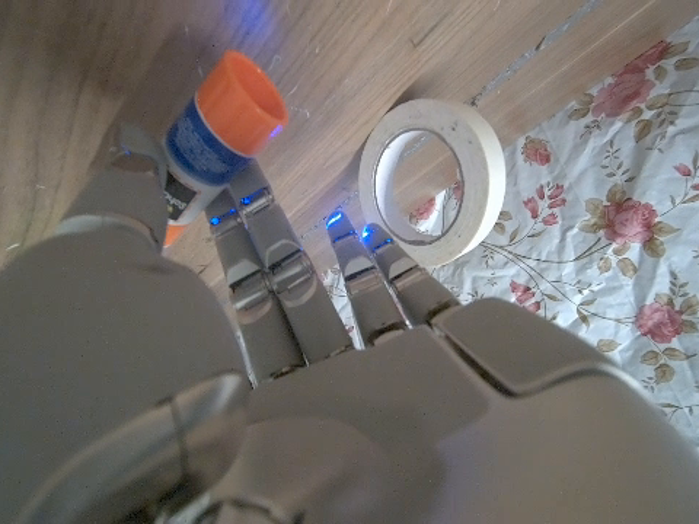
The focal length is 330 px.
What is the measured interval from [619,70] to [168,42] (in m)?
0.563

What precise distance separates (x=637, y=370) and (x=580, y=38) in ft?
1.310

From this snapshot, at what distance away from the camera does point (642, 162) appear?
0.441 m

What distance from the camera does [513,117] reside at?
1.369 ft

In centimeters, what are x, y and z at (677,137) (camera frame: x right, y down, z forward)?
(39.2, -13.7, 42.4)

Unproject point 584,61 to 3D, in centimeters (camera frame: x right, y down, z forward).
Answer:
(24.9, -19.7, 37.2)

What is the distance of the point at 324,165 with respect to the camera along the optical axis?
27.2 centimetres

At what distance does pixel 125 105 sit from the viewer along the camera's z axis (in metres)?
0.134

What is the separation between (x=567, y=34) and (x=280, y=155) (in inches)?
10.32

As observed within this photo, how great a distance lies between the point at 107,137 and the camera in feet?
0.465

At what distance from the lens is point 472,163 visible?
8.39 inches

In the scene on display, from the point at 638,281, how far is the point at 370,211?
40.1 centimetres

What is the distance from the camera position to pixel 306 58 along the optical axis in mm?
164

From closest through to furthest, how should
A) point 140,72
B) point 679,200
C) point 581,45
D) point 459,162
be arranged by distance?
point 140,72 → point 459,162 → point 581,45 → point 679,200

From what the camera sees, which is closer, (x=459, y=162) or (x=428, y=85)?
(x=459, y=162)

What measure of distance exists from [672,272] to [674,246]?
3.0 centimetres

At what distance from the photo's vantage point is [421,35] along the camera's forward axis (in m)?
0.194

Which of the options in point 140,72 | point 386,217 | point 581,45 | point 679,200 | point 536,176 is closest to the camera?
point 140,72

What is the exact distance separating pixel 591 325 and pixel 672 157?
0.213 metres

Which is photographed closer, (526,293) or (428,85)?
(428,85)

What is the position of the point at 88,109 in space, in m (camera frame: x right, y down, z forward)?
(-0.107, -0.057, 0.127)

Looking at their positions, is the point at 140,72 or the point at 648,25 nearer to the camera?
the point at 140,72

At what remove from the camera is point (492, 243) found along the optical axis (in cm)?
54.6
